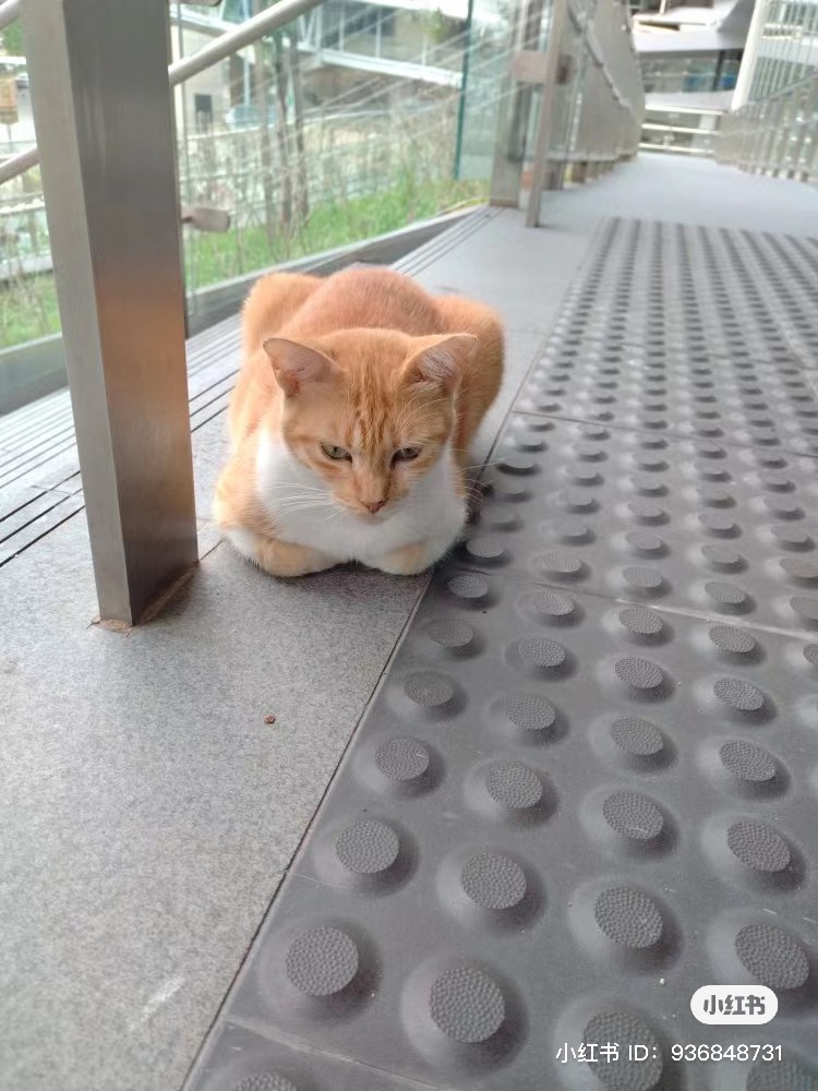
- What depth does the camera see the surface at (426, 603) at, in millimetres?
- 797 mm.
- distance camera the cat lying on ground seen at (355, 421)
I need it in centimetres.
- 77.3 cm.
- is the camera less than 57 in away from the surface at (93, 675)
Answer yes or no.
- Yes.
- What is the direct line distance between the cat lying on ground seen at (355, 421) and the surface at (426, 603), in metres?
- 0.152 m.
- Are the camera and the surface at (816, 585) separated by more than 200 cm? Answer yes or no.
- No.
